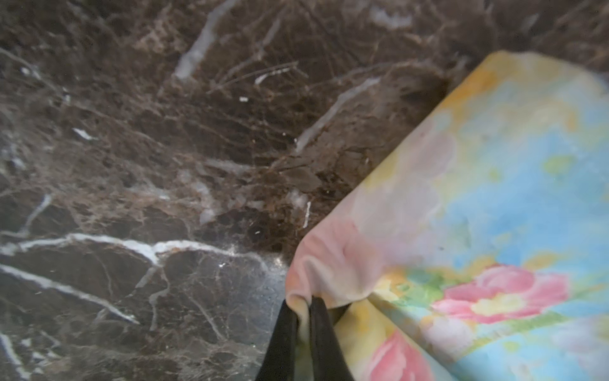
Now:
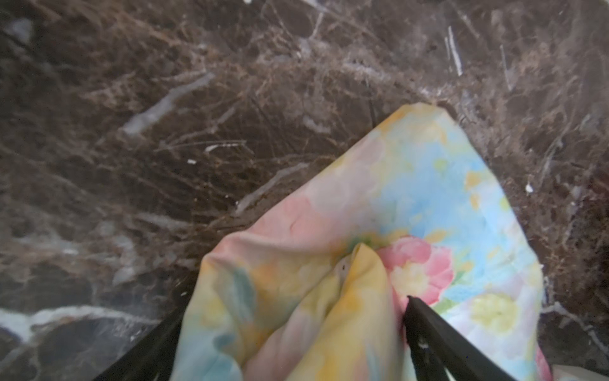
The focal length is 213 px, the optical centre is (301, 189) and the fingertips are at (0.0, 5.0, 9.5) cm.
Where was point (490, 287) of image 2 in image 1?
out of view
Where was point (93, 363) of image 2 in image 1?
[200, 282]
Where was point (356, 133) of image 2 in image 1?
[455, 17]
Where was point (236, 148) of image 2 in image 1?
[288, 74]
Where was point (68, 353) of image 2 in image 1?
[183, 274]
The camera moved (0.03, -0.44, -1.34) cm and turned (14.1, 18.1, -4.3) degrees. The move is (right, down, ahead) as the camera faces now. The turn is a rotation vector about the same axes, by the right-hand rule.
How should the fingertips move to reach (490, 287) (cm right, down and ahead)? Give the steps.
Same point in image 1: out of view, so can't triangulate
Estimated depth ≈ 12.1 cm
Right of the camera ≈ 10.7 cm
Down from the camera ≈ 5.2 cm
From the fingertips = (right, down, depth) - fingertips = (10.7, 5.2, 12.1) - (0.0, 5.0, 9.5) = (10.7, 0.2, 2.6) cm
Would closing now pinch that exact spot? no
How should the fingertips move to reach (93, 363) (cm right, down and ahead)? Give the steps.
Same point in image 1: (200, 282)
Lens distortion: small, but non-square pixels can throw off triangulation
Estimated depth ≈ 8.9 cm
Right of the camera ≈ -8.8 cm
Down from the camera ≈ 6.8 cm
From the fingertips = (right, down, depth) - fingertips = (-8.8, 6.8, 8.9) - (0.0, 5.0, 9.5) = (-8.8, 1.8, -0.6) cm
Would closing now pinch that exact spot? no
